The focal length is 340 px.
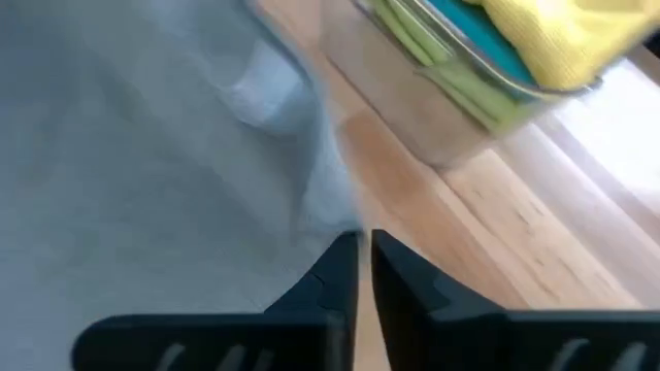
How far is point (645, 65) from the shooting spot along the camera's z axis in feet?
0.906

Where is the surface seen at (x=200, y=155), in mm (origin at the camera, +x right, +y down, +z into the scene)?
(-84, -21, 214)

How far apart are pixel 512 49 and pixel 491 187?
87 millimetres

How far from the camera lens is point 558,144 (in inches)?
9.58

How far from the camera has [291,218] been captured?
0.675 ft

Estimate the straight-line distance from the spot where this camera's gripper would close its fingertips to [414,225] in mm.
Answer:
112

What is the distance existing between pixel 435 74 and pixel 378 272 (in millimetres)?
205

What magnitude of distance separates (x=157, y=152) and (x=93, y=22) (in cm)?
11.5

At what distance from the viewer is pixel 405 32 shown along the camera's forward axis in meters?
0.257

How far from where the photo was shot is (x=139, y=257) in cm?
19.1

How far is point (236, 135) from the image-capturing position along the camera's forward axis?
22.0cm

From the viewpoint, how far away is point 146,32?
237mm

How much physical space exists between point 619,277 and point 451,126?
14.6 cm

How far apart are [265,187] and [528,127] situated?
0.196 meters

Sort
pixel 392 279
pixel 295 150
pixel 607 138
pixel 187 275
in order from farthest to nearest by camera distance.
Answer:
pixel 607 138 → pixel 295 150 → pixel 187 275 → pixel 392 279

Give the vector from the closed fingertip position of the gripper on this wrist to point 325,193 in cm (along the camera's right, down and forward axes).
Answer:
(-1.5, -1.5, 10.3)

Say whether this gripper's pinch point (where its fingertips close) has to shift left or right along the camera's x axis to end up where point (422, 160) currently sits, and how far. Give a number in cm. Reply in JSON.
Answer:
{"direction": "right", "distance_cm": 5.1}

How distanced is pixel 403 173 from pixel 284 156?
8.0 centimetres

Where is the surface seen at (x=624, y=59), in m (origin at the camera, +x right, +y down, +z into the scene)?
(0.244, -0.107, 0.276)

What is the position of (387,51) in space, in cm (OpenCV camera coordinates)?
(4.2, -10.5, 25.6)

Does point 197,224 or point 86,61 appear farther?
point 86,61

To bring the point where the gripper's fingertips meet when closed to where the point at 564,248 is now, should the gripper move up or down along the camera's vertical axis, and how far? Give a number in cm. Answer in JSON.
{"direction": "down", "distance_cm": 2.2}

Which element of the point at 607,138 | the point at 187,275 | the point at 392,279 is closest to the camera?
the point at 392,279

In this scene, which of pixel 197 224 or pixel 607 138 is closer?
pixel 197 224

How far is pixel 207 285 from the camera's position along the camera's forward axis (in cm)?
18.9

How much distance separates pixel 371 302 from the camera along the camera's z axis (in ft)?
0.640
